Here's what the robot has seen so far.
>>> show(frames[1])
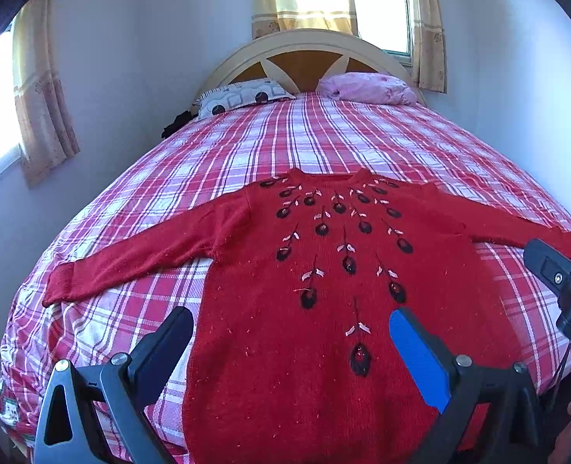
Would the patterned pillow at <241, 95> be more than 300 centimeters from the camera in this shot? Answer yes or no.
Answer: no
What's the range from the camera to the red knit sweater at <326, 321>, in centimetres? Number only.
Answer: 22.2
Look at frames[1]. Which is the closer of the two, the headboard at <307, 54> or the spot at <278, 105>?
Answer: spot at <278, 105>
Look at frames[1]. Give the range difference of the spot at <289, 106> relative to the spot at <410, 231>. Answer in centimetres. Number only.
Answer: 84.9
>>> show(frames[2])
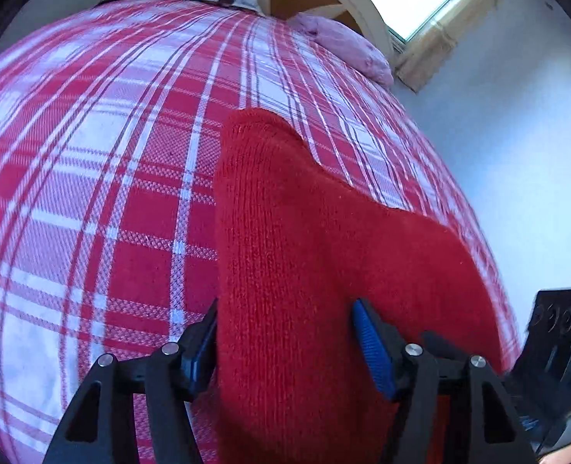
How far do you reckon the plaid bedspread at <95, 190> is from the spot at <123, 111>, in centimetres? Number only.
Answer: 8.5
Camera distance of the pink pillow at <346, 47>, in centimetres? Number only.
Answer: 86.6
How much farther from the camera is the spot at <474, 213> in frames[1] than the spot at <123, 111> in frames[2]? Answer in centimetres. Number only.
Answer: 18.3
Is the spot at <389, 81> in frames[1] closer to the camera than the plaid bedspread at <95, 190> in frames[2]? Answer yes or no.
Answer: no
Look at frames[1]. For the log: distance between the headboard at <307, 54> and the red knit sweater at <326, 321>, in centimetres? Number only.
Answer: 183.6
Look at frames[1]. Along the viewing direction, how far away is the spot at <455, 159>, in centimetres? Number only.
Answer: 52.2
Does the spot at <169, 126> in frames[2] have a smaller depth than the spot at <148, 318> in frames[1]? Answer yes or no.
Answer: yes
